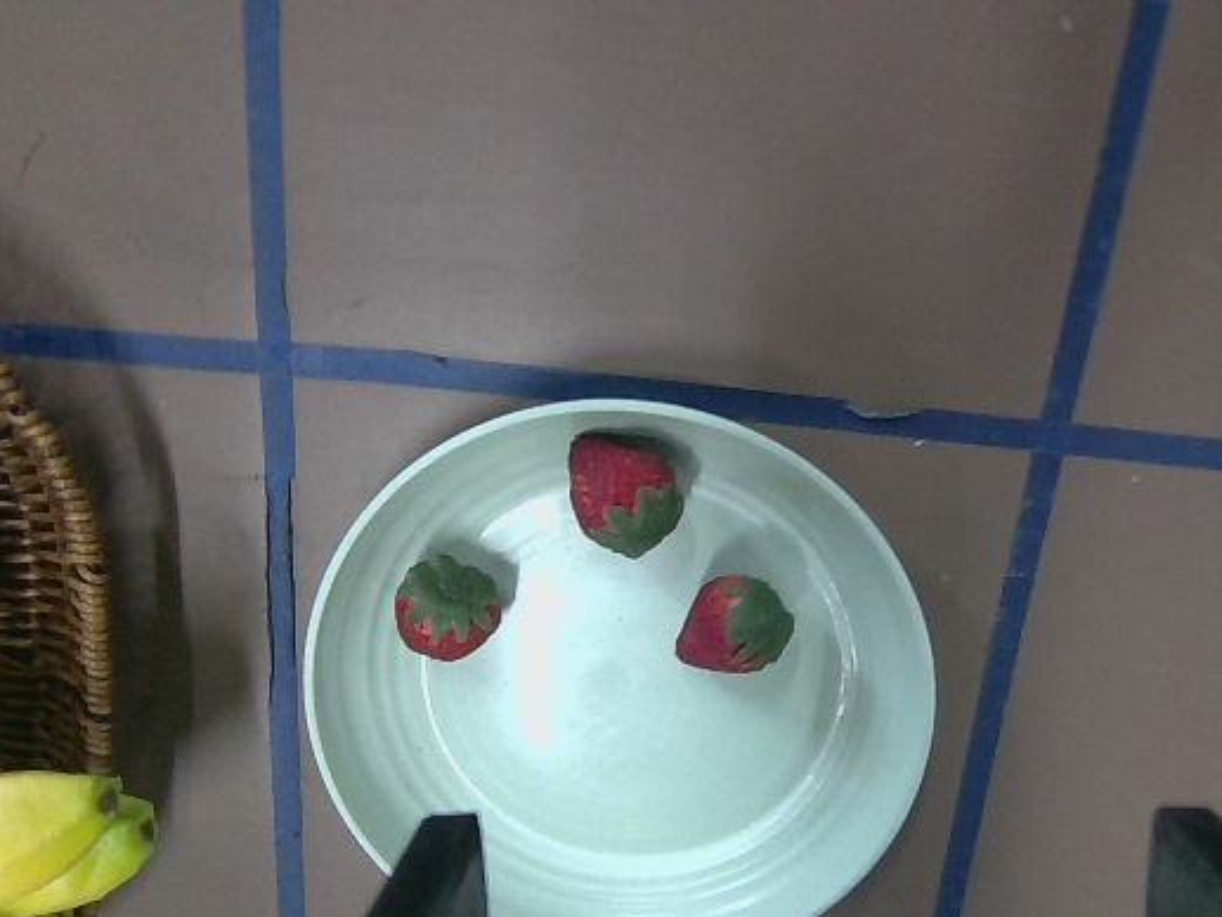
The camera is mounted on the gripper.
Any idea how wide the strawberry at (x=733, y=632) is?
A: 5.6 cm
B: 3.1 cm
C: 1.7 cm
B
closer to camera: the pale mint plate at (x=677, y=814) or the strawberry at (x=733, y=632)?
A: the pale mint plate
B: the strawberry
B
